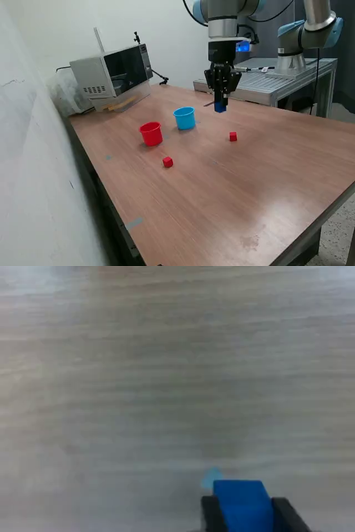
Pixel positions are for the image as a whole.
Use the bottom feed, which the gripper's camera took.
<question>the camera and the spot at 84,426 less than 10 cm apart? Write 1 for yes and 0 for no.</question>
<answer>0</answer>
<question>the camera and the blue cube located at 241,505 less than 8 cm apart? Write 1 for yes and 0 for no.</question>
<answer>0</answer>
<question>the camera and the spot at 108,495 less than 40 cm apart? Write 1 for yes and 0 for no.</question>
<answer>1</answer>
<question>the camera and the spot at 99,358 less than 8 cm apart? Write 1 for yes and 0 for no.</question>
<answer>0</answer>
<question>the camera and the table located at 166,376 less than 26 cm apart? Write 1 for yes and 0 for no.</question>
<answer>1</answer>
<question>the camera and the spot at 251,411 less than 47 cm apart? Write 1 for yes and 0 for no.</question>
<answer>1</answer>
